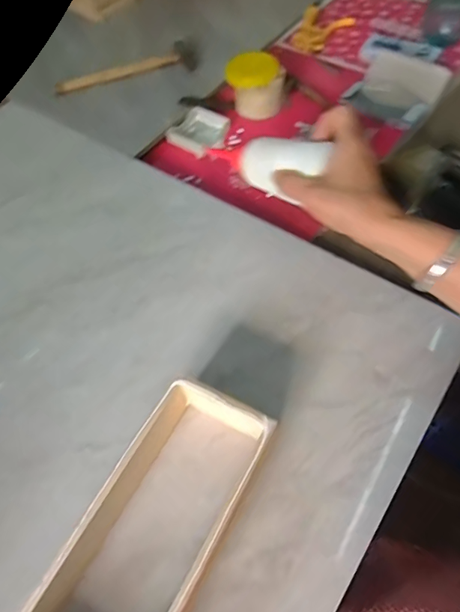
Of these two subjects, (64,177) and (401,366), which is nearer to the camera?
(401,366)

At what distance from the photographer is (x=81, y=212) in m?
0.578

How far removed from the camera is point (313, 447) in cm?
39.4

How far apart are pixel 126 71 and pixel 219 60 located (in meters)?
0.168

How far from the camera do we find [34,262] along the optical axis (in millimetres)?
535

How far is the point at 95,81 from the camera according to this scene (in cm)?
73.8

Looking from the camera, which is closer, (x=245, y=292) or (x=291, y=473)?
(x=291, y=473)

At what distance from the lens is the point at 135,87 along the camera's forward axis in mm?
752

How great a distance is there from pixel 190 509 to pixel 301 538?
0.101 m

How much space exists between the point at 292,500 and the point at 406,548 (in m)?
0.143

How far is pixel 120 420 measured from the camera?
0.430 meters

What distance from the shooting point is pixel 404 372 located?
1.400ft

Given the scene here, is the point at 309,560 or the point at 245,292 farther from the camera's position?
the point at 245,292

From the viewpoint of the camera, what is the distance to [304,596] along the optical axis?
33.8cm

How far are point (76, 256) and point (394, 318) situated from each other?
1.278ft

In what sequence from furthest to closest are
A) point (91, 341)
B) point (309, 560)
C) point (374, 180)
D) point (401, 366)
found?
point (91, 341), point (401, 366), point (374, 180), point (309, 560)

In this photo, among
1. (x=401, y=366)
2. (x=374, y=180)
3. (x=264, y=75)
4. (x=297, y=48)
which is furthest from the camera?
(x=297, y=48)

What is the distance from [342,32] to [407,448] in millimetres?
774

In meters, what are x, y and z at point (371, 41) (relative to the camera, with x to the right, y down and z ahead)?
(0.251, -0.468, 0.750)

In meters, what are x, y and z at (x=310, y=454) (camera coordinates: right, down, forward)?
(0.074, 0.137, 0.391)

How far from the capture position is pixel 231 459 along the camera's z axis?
1.329ft

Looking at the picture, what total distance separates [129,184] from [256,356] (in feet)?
1.037

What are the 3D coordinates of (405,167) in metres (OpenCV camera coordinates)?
(0.206, -0.163, 0.498)
